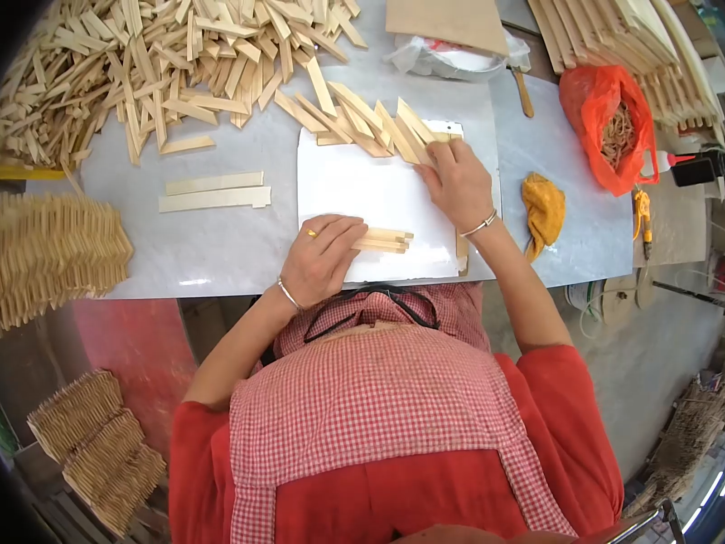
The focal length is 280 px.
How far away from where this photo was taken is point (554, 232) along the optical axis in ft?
1.166

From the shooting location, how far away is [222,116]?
0.322 metres

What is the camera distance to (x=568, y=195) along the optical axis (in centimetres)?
37.6

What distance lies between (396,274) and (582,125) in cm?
43.0

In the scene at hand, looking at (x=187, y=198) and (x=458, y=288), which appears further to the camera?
(x=458, y=288)

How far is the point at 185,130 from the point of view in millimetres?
318

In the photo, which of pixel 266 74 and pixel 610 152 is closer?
pixel 266 74

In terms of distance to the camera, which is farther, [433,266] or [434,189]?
[433,266]

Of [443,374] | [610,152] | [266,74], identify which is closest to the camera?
[443,374]

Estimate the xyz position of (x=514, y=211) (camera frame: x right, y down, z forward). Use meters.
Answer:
(0.233, -0.095, 0.378)

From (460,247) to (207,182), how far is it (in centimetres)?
37.2

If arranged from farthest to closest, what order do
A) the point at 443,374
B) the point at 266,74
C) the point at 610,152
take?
1. the point at 610,152
2. the point at 266,74
3. the point at 443,374

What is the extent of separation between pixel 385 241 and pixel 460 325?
0.172 meters

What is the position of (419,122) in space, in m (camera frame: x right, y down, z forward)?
(0.074, -0.200, 0.329)

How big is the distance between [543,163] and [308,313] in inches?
17.47

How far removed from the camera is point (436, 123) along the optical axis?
0.341 m

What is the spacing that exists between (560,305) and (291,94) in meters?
1.332

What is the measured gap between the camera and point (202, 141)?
0.326m

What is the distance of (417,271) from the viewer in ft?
1.245

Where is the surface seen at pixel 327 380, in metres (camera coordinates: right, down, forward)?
(-0.028, 0.084, 0.205)

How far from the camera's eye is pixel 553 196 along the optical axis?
33.5 centimetres

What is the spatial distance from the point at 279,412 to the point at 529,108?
54.6cm

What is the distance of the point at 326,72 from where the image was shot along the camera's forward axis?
1.072ft
